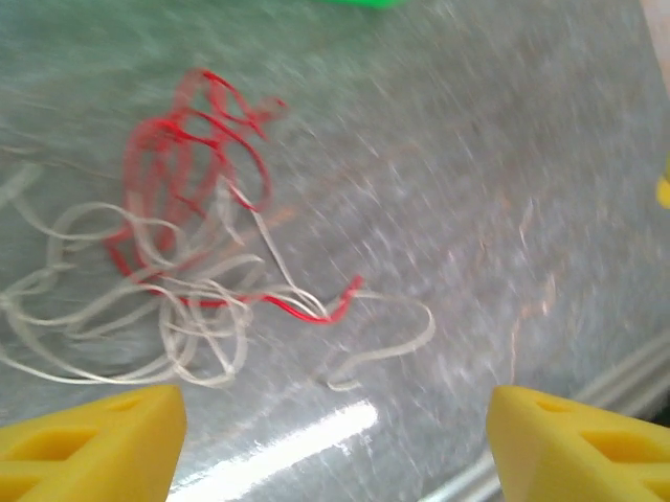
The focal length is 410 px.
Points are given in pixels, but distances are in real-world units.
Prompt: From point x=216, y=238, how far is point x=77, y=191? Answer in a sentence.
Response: The real-world distance between point x=216, y=238 and point x=77, y=191 is approximately 67 mm.

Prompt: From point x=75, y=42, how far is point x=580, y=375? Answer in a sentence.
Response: The real-world distance between point x=75, y=42 and point x=580, y=375 is approximately 414 mm.

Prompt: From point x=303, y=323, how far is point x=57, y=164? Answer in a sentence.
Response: The real-world distance between point x=303, y=323 and point x=57, y=164 is approximately 144 mm.

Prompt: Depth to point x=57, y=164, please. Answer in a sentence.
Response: The distance between the lens and point x=57, y=164 is 187 mm.

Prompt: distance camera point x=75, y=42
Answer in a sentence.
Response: Point x=75, y=42 lies at roughly 199 mm from the camera.

